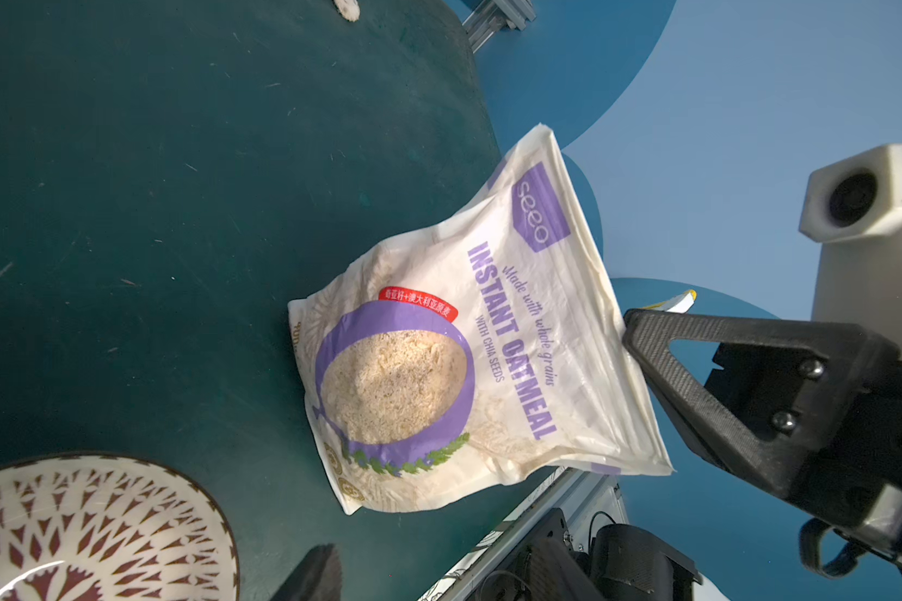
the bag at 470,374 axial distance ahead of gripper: 9.4 centimetres.
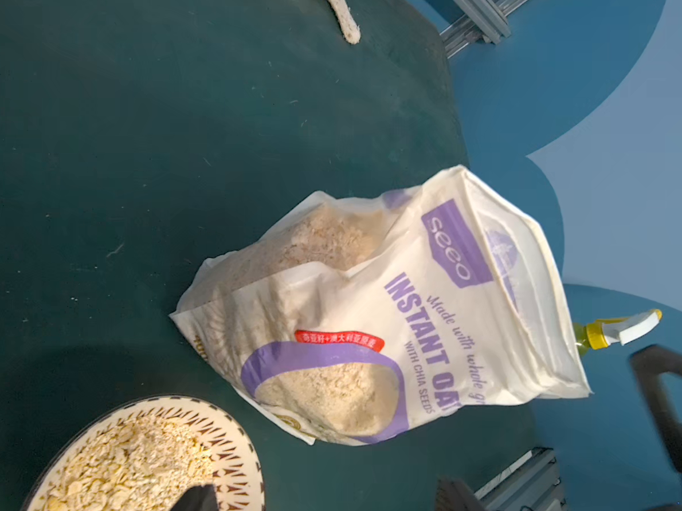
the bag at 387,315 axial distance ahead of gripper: 8.2 centimetres.
